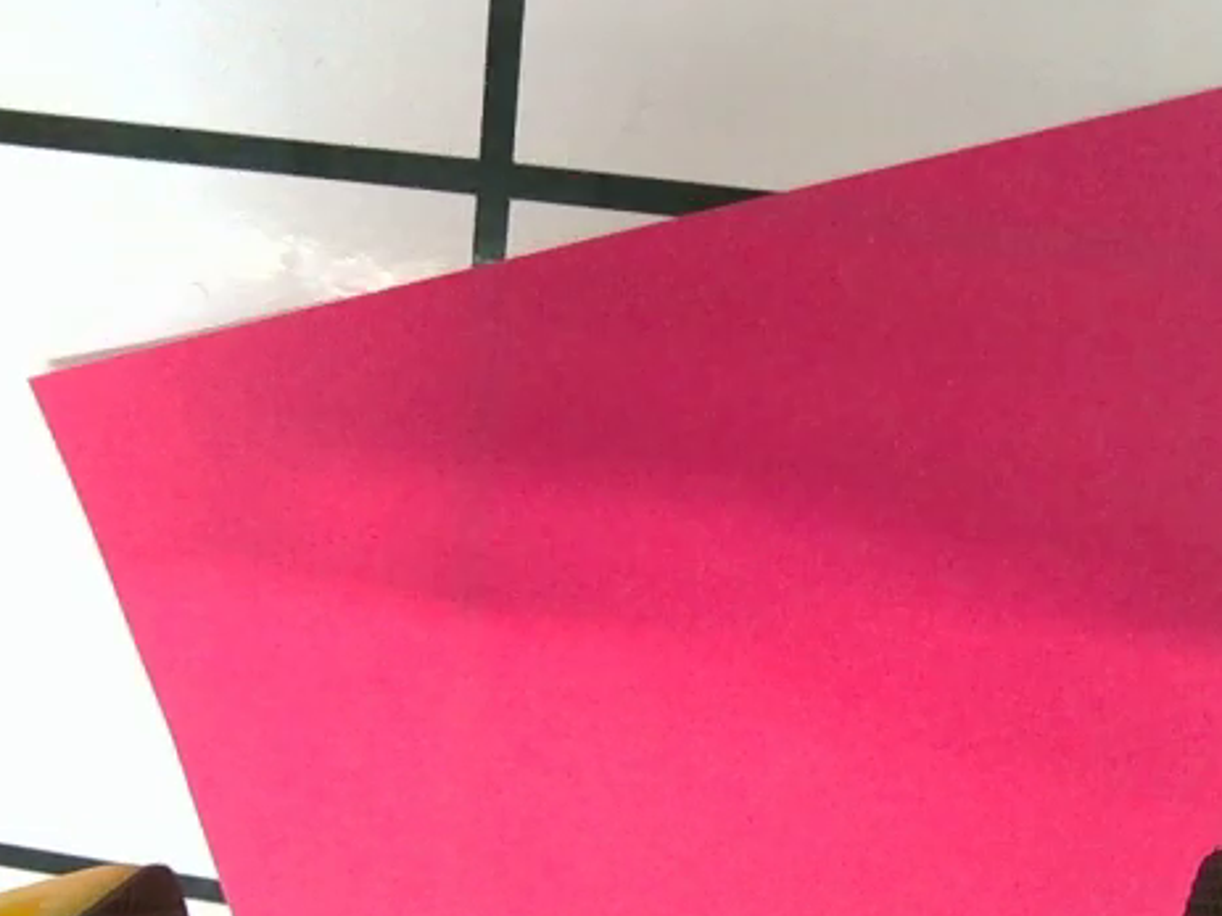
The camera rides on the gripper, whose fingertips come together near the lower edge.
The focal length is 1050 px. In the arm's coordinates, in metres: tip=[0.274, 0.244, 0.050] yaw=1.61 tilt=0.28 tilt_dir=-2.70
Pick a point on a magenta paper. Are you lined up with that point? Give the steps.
Magenta paper: at (874, 677)
Spot straight below the gripper: (718, 729)
Offset right in the image ≈ 0.019 m
Offset up in the image ≈ 0.007 m
Image right, in the arm's axes = (cos(yaw), sin(yaw)) = (cos(1.61), sin(1.61)) = (-0.039, 0.999)
Image up, in the arm's axes = (-sin(yaw), cos(yaw)) = (-0.999, -0.039)
Move = offset right · image right + offset up · image up = 0.019 · (-0.039, 0.999) + 0.007 · (-0.999, -0.039) = (-0.008, 0.019) m
Target = tip + move = (0.274, 0.244) + (-0.008, 0.019) = (0.266, 0.263) m
Distance to move = √((-0.008)² + 0.019²) = 0.021 m
Lined up (within 0.02 m)? 0.021 ≥ 0.02, so no
